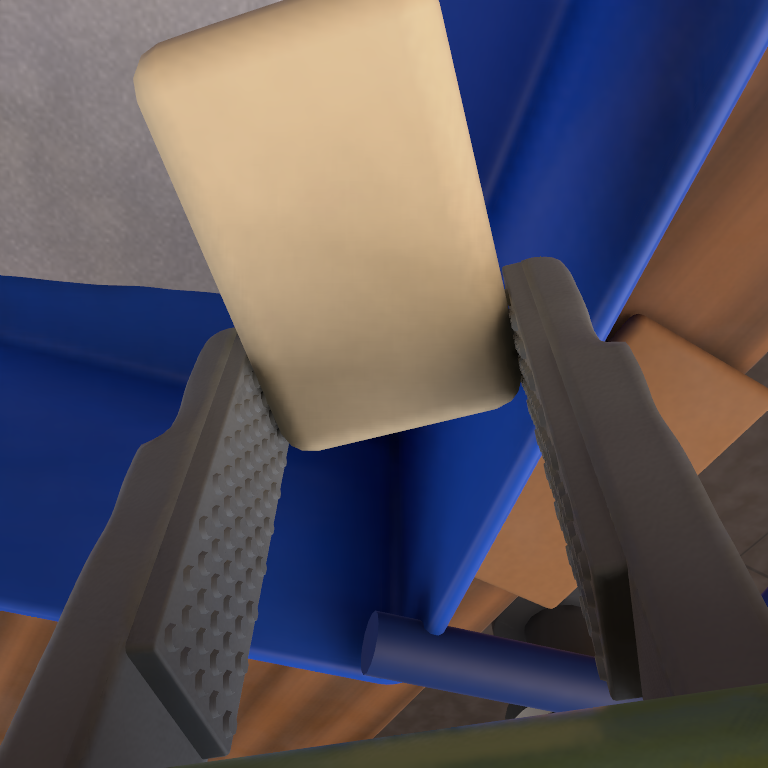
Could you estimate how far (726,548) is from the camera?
0.067 metres

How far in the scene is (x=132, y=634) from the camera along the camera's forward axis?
0.078m

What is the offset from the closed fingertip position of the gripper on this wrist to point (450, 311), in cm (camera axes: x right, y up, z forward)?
(0.9, -0.2, -3.1)

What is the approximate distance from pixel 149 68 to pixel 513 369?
71 mm

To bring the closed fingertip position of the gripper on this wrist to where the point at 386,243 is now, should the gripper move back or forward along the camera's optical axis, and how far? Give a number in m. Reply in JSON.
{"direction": "back", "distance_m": 0.037}

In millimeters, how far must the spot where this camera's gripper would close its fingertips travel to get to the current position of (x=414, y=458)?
141

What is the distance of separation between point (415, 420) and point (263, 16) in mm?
65

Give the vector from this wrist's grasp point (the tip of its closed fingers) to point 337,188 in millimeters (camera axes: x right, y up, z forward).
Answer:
(-8, 15, -41)

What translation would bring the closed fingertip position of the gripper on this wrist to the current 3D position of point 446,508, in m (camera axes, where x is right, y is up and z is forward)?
(0.018, -0.051, 0.077)

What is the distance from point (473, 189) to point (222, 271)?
4.0cm

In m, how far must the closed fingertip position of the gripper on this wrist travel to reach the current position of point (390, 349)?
0.029

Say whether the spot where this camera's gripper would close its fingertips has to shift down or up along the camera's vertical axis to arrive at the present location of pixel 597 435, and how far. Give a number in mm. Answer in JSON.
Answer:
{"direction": "down", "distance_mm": 19}

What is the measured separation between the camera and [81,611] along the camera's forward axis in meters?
0.082

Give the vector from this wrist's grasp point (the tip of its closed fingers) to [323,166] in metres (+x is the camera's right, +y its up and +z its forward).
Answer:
(-0.010, 0.018, -0.042)

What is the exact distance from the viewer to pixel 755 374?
48.85 inches

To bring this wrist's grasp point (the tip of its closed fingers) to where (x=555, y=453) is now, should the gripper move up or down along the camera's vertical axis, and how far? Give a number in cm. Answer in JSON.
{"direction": "down", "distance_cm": 2.1}

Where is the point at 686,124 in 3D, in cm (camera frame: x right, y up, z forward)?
(5.6, 4.8, 13.6)

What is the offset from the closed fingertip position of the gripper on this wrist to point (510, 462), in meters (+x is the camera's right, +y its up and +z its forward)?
(0.030, -0.032, 0.034)

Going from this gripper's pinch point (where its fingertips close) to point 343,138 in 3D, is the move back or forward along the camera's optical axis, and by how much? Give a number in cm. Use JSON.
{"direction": "back", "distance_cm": 4.4}

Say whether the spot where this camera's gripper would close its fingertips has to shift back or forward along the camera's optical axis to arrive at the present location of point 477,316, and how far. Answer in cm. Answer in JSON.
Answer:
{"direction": "back", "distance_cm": 3.1}
